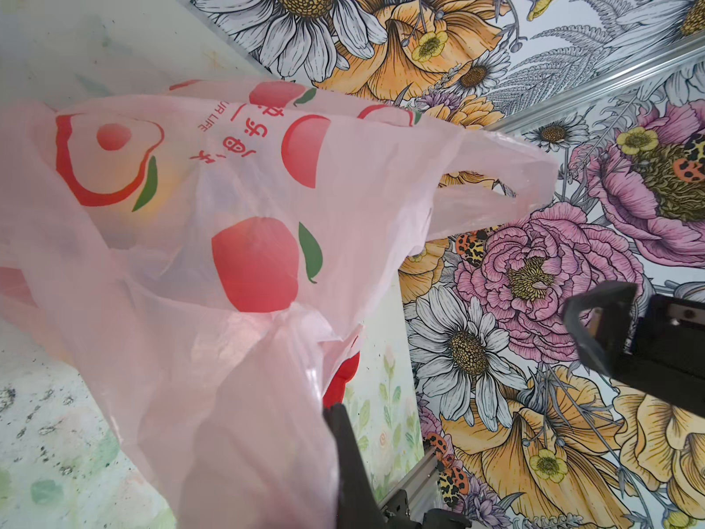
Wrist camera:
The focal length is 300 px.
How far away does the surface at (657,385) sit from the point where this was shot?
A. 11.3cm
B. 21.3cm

B. 21.3cm

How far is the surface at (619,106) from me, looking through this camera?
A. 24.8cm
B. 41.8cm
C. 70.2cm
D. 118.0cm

C. 70.2cm

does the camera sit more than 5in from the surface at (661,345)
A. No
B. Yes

B. Yes

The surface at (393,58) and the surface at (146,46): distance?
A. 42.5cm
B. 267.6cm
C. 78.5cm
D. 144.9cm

A. 42.5cm

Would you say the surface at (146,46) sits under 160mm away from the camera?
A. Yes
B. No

B. No

